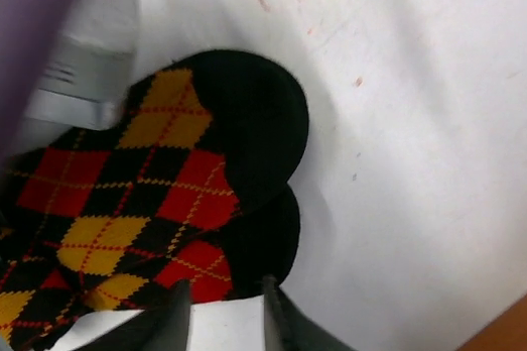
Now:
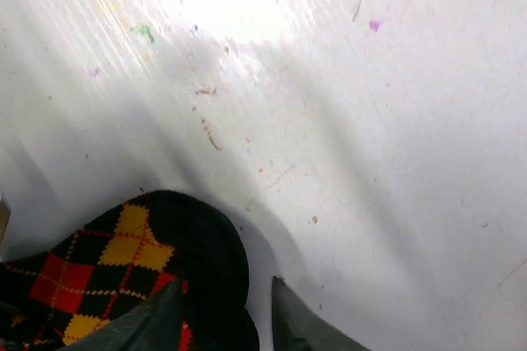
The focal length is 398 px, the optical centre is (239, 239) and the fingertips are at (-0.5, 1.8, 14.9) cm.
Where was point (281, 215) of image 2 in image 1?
[326, 79]
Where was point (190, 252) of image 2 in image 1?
[232, 123]
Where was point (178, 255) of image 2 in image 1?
[216, 127]
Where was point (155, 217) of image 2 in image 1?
[200, 77]
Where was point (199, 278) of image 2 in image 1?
[237, 154]
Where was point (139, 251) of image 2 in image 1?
[169, 127]
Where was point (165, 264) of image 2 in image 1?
[199, 139]
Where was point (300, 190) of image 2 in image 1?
[348, 50]
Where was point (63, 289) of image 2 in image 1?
[66, 187]
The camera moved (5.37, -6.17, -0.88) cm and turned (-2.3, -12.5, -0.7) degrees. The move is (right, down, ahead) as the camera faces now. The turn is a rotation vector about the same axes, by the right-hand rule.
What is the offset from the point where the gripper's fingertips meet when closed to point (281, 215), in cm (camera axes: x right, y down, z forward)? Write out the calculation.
Same point in image 1: (326, 79)
Lens distortion: small
Corrected for the turn = (326, 79) rotated by (2.3, 12.5, 0.7) degrees = (428, 48)
Shift in y = 48 - 215 = -167 px
Pixels from centre = 48 - 239 = -191 px
Depth = (focal length * move down - pixels from centre * move ahead) / shift = (398 * (-6.17) - (-191) * (-0.88)) / (-167) = (-2455.66 - 168.08) / (-167) = -2623.74 / (-167) = 15.7 cm
Right of the camera = (x - centre x) * depth / focal length = (281 - 239) * 15.7 / 398 = 1.7 cm
Down from the camera = (y - centre y) * depth / focal length = (215 - 239) * 15.7 / 398 = -0.9 cm
Offset = (right, down, depth) - fingertips = (1.7, -0.9, 15.7) - (-0.5, 1.8, 14.9) = (2.2, -2.7, 0.8) cm
Is that point where the fingertips would close? no
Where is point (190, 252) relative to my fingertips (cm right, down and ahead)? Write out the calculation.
Same point in image 1: (232, 123)
Lens distortion: small
Corrected for the turn = (232, 123) rotated by (2.3, 12.5, 0.7) degrees = (322, 103)
Shift in y = 103 - 252 = -149 px
Pixels from centre = 103 - 239 = -136 px
Depth = (focal length * move down - pixels from centre * move ahead) / shift = (398 * (-6.17) - (-136) * (-0.88)) / (-149) = (-2455.66 - 119.68) / (-149) = -2575.34 / (-149) = 17.3 cm
Right of the camera = (x - centre x) * depth / focal length = (190 - 239) * 17.3 / 398 = -2.1 cm
Down from the camera = (y - centre y) * depth / focal length = (252 - 239) * 17.3 / 398 = 0.6 cm
Offset = (right, down, depth) - fingertips = (-2.1, 0.6, 17.3) - (-0.5, 1.8, 14.9) = (-1.6, -1.2, 2.4) cm
Is that point where the fingertips would close? no
